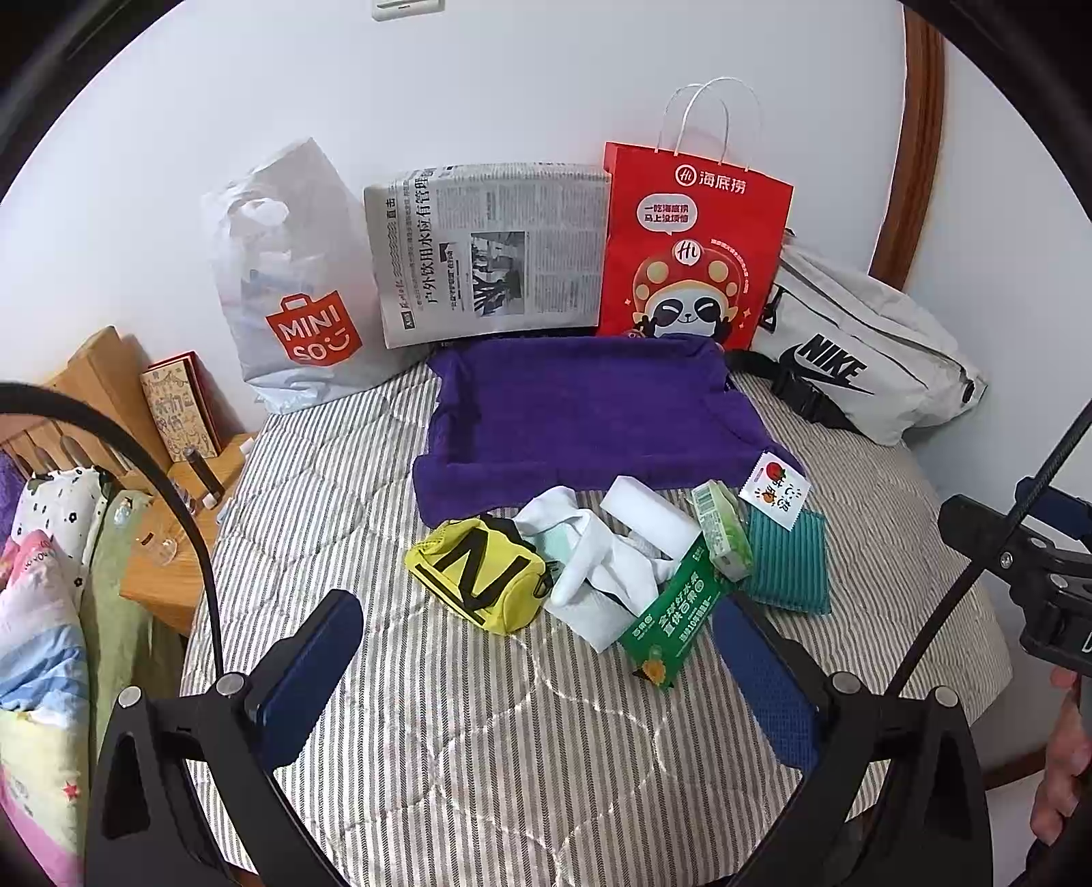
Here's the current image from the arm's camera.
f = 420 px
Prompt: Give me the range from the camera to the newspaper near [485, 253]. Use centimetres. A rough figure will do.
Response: 42

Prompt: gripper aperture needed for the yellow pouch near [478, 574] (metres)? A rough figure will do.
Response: 0.11

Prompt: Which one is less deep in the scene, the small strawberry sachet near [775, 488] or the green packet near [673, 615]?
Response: green packet

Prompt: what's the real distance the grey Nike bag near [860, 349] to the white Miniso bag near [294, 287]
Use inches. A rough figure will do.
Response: 26

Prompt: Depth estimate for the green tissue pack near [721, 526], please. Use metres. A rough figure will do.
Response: 0.30

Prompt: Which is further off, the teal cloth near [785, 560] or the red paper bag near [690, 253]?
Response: red paper bag

